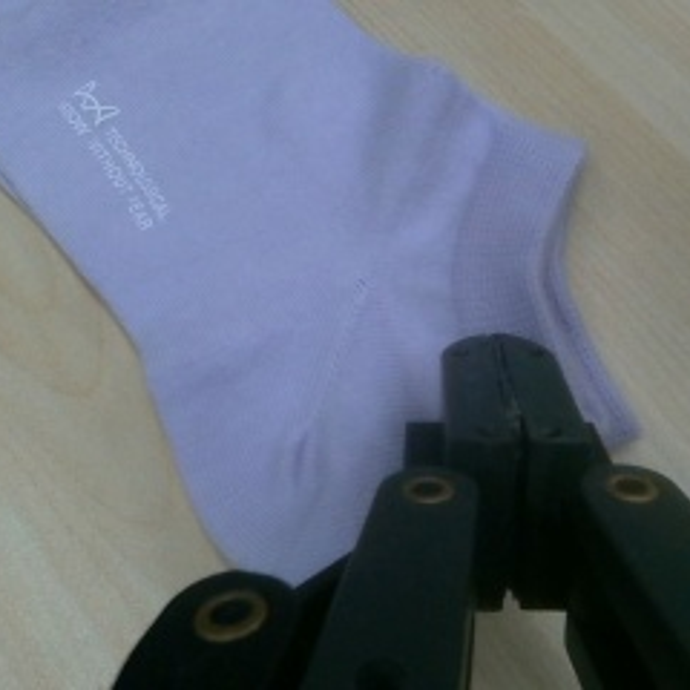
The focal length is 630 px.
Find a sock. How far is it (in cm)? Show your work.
Pixel: (300, 208)
Edges: (123, 321), (473, 95)
Size in the image = sqrt((473 - 123)**2 + (321 - 95)**2) = 417 px
Real size ~ 8.9 cm
Distance from the camera = focal length * real size / size in the image = 630 * 8.9 / 417 = 13.4 cm
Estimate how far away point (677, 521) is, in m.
0.06
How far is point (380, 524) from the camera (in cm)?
6.0
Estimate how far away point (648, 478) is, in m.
0.07
